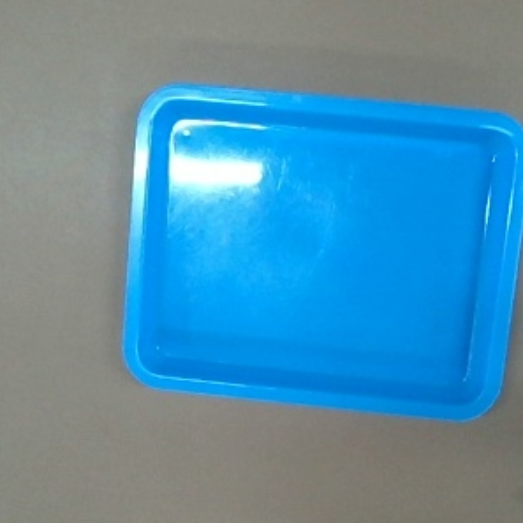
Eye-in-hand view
The span of the blue tray from edge to edge is 33 cm.
